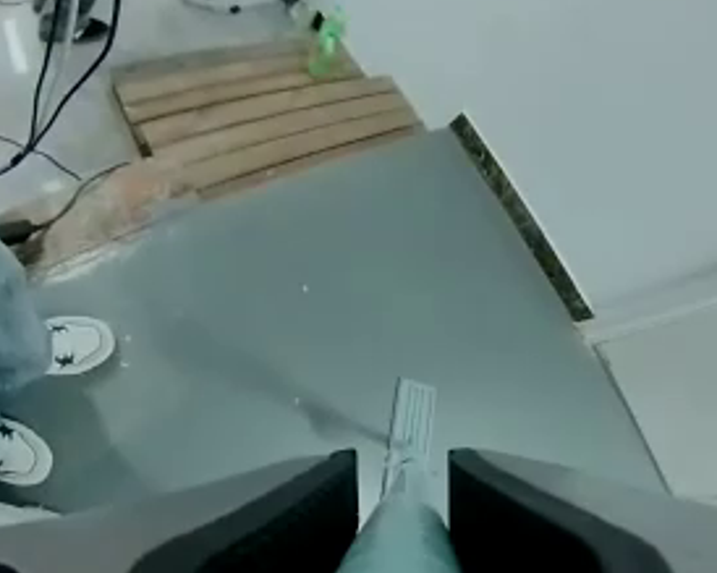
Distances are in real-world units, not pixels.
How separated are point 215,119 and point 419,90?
902 millimetres

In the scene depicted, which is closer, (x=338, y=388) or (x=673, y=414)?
(x=338, y=388)

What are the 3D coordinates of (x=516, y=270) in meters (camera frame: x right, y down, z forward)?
(0.626, -0.056, 1.488)

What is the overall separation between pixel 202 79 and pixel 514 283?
1.49 metres

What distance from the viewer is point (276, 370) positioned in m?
1.01

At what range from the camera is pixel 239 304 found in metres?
1.02

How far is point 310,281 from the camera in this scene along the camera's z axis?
1125 mm

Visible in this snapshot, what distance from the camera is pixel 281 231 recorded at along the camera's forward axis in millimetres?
1138

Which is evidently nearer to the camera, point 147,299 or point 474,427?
point 147,299

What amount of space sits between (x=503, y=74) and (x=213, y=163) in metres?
1.12

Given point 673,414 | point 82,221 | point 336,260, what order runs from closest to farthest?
point 82,221, point 336,260, point 673,414

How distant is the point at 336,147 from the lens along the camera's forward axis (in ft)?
4.74

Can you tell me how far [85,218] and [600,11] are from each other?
1.64 meters

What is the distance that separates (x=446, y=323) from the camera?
1.27 meters

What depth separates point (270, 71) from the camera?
1556 millimetres

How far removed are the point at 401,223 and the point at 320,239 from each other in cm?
30.7

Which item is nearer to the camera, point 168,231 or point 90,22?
point 168,231

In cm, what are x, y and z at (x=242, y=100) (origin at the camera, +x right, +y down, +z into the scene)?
(-45.8, -70.4, 139.9)

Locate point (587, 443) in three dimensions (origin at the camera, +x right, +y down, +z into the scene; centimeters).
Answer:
(87.6, 63.1, 135.6)

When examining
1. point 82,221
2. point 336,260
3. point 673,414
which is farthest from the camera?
point 673,414

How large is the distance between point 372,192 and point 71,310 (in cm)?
95.1

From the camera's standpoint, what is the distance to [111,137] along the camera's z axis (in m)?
1.31

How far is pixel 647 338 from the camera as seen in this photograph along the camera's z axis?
4.445 feet
